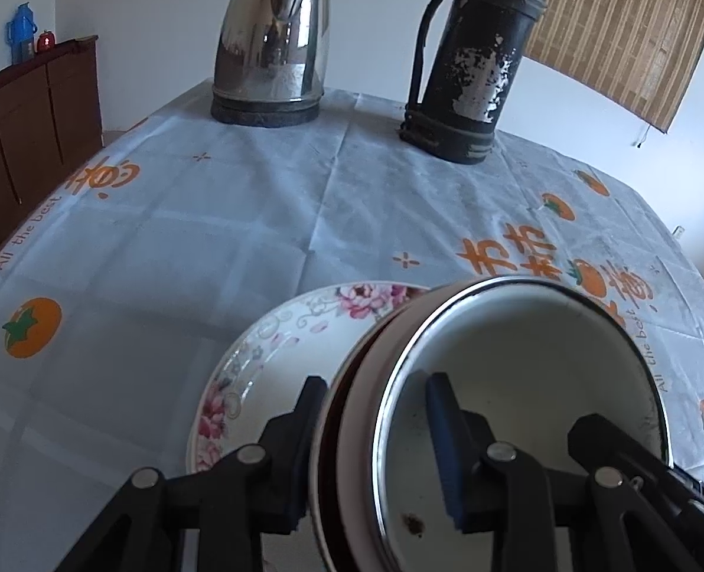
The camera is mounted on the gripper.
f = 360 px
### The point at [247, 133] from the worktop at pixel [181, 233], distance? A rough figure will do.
About 0.20 m.

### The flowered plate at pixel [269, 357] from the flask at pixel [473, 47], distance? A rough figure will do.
About 0.41 m.

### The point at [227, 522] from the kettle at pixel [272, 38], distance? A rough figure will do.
About 0.47 m.

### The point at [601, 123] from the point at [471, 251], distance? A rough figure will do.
About 1.86 m.

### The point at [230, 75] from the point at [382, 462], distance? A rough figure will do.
About 0.48 m.

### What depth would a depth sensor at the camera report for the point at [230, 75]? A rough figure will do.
0.40 m from the camera.

